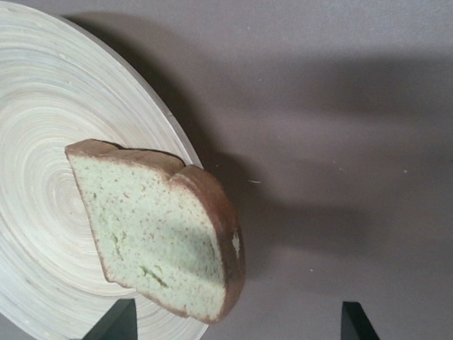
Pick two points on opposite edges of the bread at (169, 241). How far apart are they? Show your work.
Physical span ≈ 11.8 cm
Endpoints: (139, 148), (194, 317)
Span in the image = √((194 - 139)² + (317 - 148)²) = 178 px
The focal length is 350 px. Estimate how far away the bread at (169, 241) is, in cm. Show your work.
Depth = focal length × physical span / span in the image = 350 × 11.8 / 178 = 23.2 cm
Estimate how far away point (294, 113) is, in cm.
22.1
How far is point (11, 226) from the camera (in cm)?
33.1
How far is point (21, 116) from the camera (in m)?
0.28
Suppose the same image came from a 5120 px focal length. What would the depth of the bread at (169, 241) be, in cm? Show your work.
Depth = focal length × physical span / span in the image = 5120 × 11.8 / 178 = 339.4 cm
